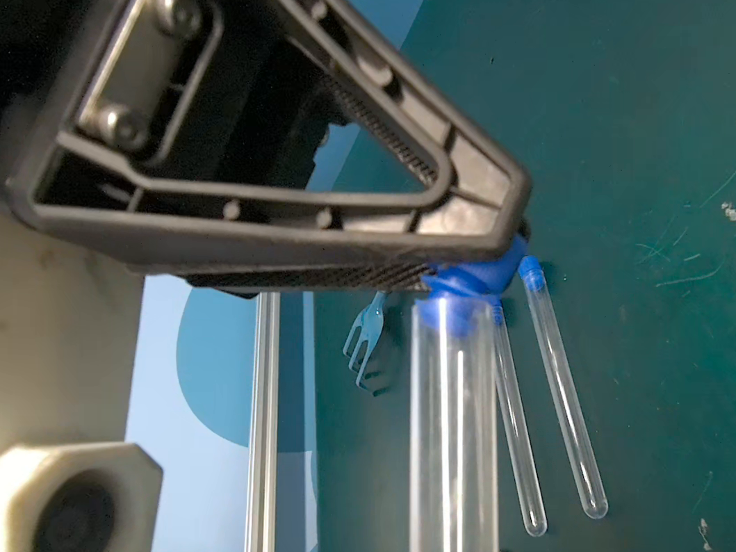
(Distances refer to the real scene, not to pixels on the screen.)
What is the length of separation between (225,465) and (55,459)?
1.853ft

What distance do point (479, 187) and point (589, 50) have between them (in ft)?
0.961

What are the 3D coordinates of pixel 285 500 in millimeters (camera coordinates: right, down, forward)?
(-98, 264, 602)

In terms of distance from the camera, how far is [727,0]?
221 millimetres

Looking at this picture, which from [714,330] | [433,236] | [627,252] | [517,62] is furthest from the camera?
[517,62]

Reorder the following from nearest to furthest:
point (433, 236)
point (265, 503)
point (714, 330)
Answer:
point (433, 236)
point (714, 330)
point (265, 503)

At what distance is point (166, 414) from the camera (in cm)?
62.3

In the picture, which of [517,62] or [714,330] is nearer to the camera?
[714,330]

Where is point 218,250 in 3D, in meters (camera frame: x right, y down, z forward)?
(-0.027, -0.004, 0.095)

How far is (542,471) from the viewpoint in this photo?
271 mm

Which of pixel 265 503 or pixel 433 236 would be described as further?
pixel 265 503

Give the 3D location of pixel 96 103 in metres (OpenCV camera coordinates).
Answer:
(-0.042, -0.025, 0.084)

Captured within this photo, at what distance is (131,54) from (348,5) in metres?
0.035

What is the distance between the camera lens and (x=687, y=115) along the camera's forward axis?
0.228m

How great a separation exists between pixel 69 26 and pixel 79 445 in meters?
0.068

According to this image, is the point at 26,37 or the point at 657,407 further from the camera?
the point at 657,407

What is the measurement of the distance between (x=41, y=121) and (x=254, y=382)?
58.6cm

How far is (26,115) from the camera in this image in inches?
3.51

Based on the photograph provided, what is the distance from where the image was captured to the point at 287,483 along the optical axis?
61.2cm

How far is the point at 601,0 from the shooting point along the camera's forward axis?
30.6 centimetres

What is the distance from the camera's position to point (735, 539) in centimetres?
16.7

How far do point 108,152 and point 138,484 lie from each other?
0.060m

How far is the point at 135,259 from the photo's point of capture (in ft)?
0.335
